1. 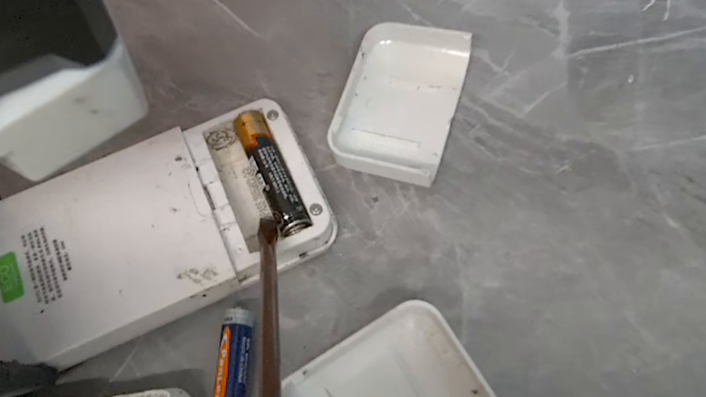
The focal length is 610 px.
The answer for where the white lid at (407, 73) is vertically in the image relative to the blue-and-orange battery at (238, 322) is up.
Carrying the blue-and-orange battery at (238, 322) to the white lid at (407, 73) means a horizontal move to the right in the frame.
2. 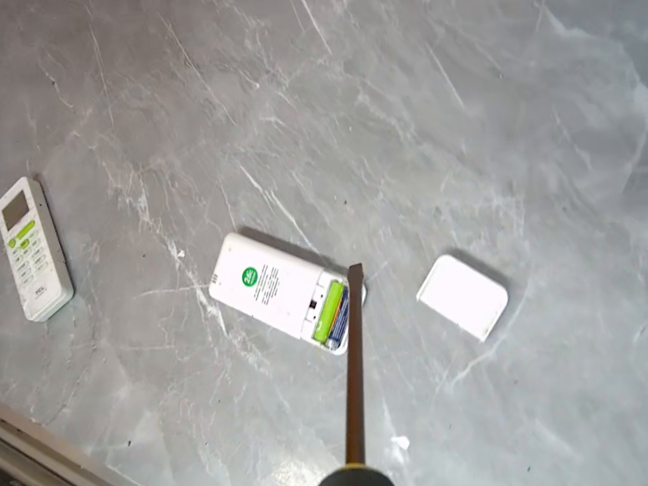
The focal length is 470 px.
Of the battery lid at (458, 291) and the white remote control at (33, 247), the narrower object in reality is the battery lid.
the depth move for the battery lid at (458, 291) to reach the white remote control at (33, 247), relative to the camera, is farther
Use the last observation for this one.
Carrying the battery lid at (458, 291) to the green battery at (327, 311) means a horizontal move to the left in the frame.
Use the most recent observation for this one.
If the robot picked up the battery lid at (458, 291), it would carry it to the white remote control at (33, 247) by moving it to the left in the frame.
